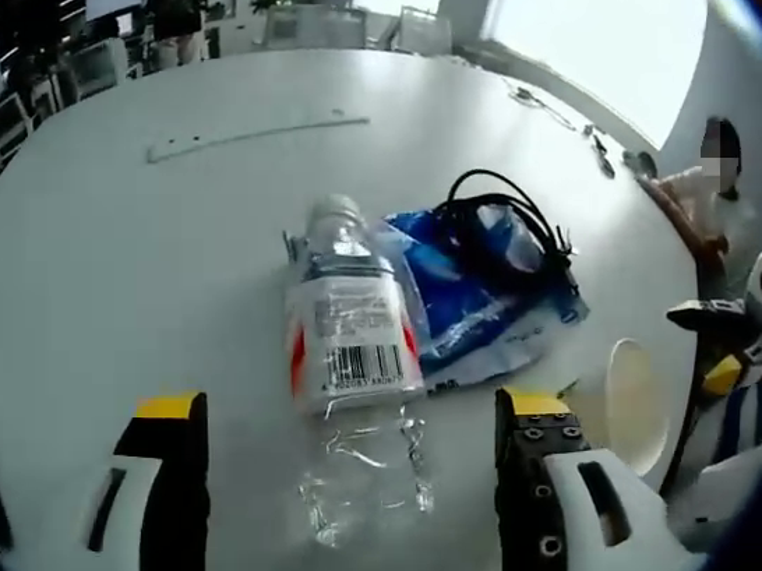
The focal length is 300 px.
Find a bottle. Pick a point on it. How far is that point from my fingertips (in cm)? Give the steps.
Where the fingertips would meet: pixel (337, 384), depth ≈ 12.4 cm
Bottle: pixel (357, 376), depth ≈ 10.1 cm
Forward = object depth − fingertip depth = 10.1 − 12.4 = -2.3 cm
Right of the fingertips ≈ 0.8 cm
Down from the fingertips ≈ -1.3 cm
Distance = √(forward² + right² + down²) = √((-2.3)² + 0.8² + (-1.3)²) = 2.8 cm
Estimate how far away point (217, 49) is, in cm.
197.4
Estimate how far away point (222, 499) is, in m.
0.106
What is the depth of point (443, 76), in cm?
67.6
